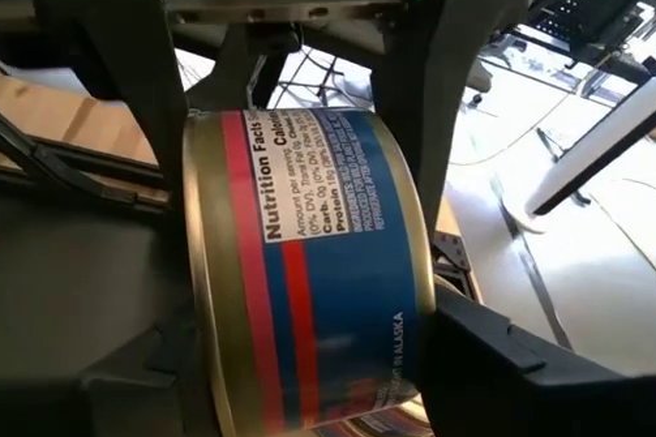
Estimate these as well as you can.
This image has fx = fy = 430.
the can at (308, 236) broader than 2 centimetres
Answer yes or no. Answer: Yes
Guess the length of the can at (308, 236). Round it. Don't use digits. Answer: Seven centimetres
